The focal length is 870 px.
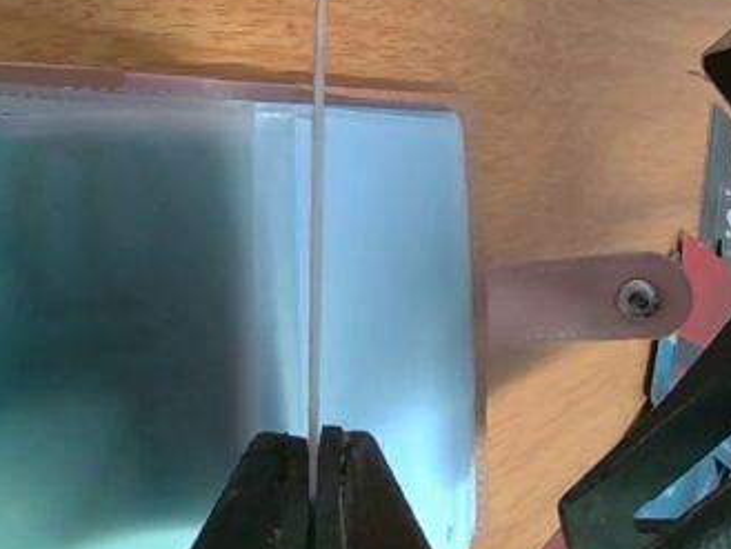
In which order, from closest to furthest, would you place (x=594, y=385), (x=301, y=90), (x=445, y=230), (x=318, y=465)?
(x=318, y=465) → (x=301, y=90) → (x=445, y=230) → (x=594, y=385)

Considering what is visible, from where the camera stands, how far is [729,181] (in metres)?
0.355

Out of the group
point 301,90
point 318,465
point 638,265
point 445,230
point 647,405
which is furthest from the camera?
point 647,405

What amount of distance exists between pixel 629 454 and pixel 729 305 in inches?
7.26

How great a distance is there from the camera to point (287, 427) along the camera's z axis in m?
0.146

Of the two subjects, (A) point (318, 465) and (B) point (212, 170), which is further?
(B) point (212, 170)

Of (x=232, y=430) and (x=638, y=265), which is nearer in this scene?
(x=232, y=430)

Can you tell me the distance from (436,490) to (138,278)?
89 millimetres

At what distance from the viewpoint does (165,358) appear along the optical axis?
126mm

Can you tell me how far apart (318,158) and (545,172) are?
4.23 inches

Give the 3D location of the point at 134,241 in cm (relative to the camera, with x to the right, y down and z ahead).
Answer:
(-3.2, -0.5, 12.0)

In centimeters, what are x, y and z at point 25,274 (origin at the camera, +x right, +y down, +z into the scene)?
(-4.3, 0.0, 10.8)

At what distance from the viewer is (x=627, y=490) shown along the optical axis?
0.184 metres

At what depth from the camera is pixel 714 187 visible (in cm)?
34.1

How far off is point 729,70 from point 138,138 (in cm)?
13.0

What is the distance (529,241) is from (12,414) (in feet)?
0.504

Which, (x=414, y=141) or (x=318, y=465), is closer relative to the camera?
(x=318, y=465)

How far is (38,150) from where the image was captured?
0.109m

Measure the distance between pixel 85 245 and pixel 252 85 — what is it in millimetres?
48

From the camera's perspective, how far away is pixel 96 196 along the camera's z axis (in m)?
0.115

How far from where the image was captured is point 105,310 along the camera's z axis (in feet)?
0.386

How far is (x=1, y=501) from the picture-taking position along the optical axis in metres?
0.109

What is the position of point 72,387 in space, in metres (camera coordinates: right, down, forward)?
(-0.039, 0.015, 0.115)
